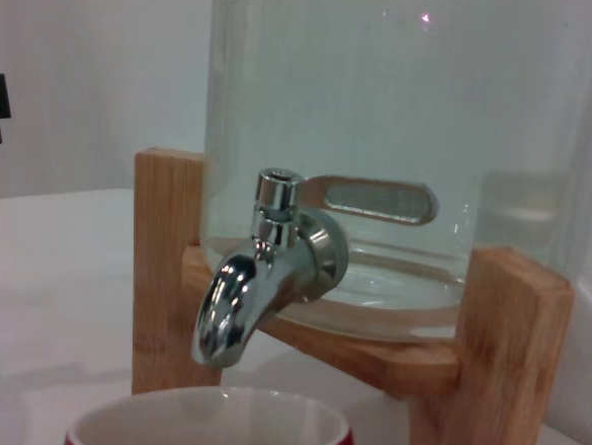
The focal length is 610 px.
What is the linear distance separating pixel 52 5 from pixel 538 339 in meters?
0.776

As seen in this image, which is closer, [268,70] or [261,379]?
[268,70]

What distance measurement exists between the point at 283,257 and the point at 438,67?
0.075 meters

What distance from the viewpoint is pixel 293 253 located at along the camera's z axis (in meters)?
0.191

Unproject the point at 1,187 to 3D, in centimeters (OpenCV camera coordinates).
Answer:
(-47.5, -5.7, 100.8)

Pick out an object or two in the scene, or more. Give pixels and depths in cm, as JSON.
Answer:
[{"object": "lever", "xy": [366, 197], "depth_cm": 16.4}]

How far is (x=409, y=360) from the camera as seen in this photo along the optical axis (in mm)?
209

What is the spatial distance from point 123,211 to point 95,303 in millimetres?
218

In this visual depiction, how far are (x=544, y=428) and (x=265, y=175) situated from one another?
26.9 cm

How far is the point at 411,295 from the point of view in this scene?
0.221 metres

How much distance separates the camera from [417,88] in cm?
18.9

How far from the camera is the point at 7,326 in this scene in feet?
1.329

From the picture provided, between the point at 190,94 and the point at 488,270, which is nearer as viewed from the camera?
the point at 488,270

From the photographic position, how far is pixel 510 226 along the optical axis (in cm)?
21.2

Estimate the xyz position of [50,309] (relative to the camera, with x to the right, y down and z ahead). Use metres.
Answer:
(-0.170, 0.060, 0.432)

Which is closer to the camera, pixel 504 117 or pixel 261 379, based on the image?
pixel 504 117

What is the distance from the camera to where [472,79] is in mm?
189

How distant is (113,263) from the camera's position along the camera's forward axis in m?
0.521
